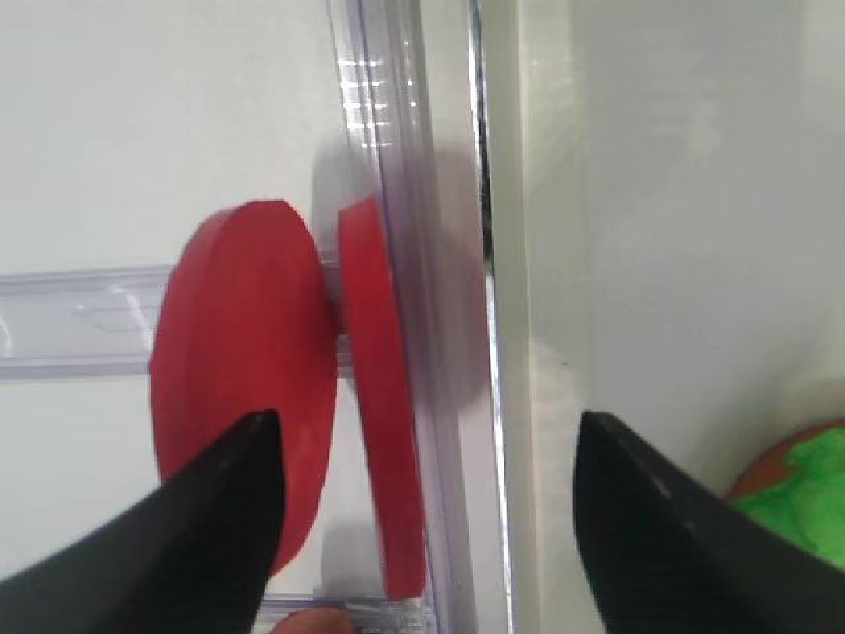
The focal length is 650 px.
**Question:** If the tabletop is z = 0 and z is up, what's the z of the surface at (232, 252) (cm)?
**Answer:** Approximately 5.8 centimeters

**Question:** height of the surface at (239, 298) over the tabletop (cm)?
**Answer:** Approximately 6.1 centimeters

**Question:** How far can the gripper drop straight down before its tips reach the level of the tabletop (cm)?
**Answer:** Approximately 6.8 centimeters

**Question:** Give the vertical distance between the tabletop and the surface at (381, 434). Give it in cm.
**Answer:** Approximately 8.0 centimeters

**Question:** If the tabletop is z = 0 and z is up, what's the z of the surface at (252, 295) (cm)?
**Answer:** Approximately 5.6 centimeters

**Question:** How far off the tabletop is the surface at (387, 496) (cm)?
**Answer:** Approximately 8.2 centimeters

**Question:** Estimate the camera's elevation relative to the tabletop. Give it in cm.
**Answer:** Approximately 17.0 centimeters

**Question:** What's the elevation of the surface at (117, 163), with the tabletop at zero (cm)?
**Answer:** Approximately 0.0 centimeters

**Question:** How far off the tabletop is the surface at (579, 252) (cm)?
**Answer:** Approximately 0.0 centimeters

